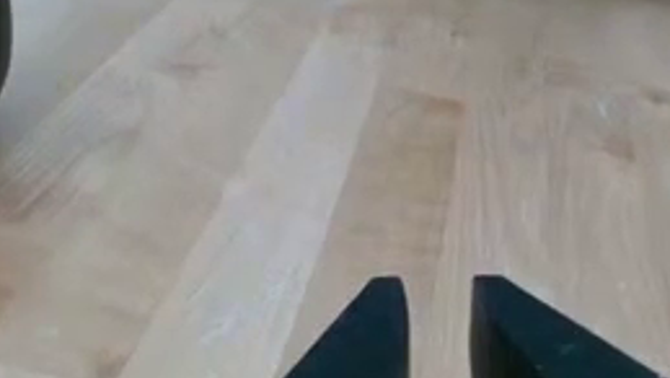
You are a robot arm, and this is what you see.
### The thin slit at (435, 330) is how far from the camera?
That's 308 mm.

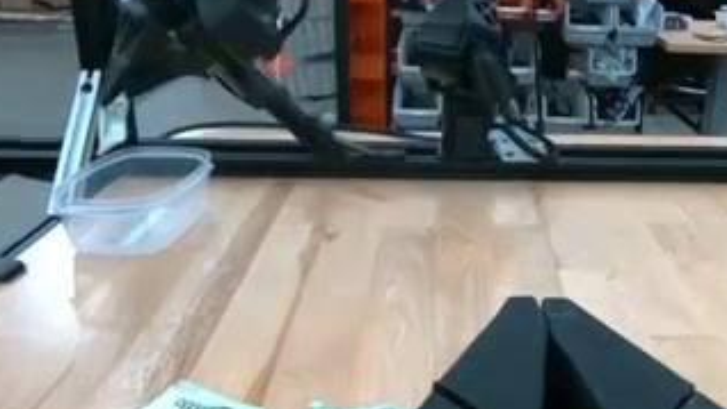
### The point at (289, 394) is how far from the camera?
That's 417 mm.

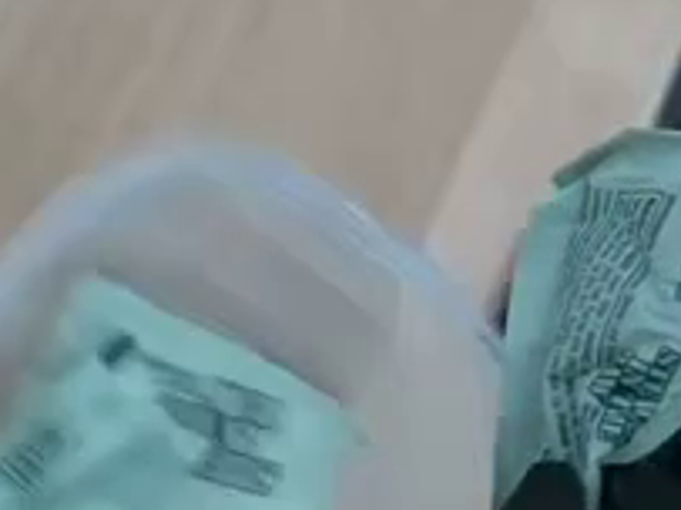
### The point at (58, 202) is how far from the camera?
That's 195 mm.

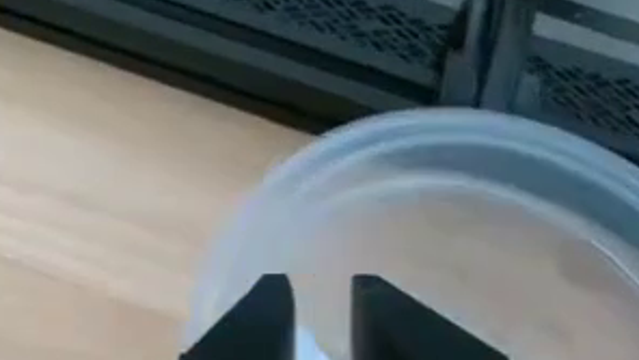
### The point at (162, 223) is how far from the camera?
That's 177 mm.

